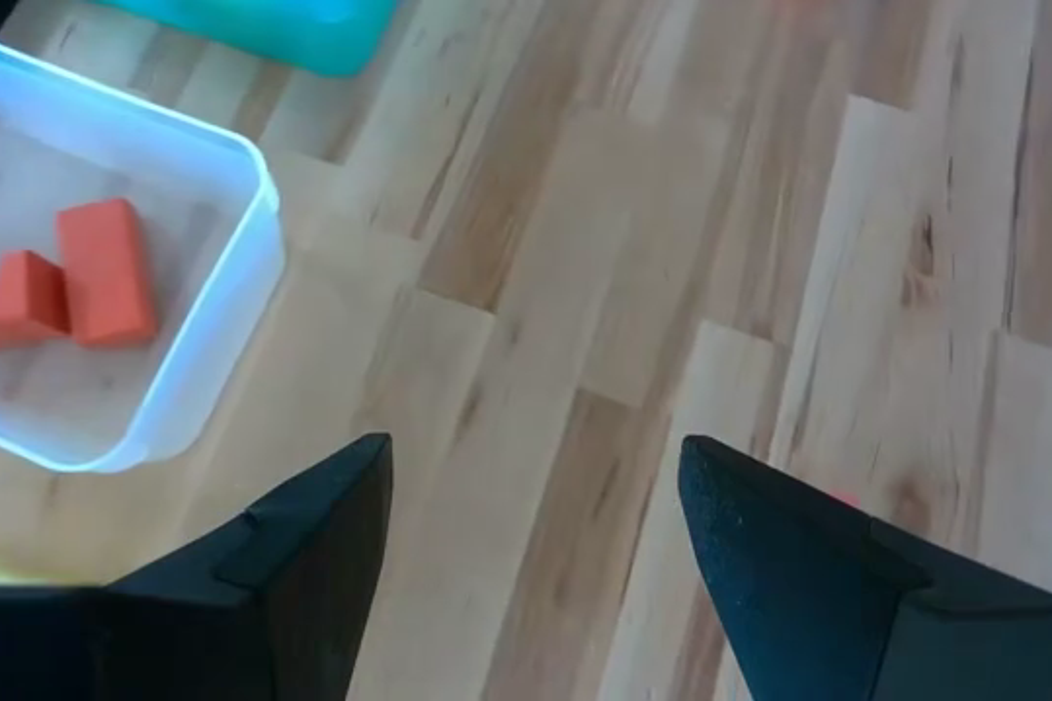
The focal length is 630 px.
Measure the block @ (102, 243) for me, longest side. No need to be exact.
About 0.06 m.
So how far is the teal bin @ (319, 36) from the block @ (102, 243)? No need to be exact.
About 0.13 m.
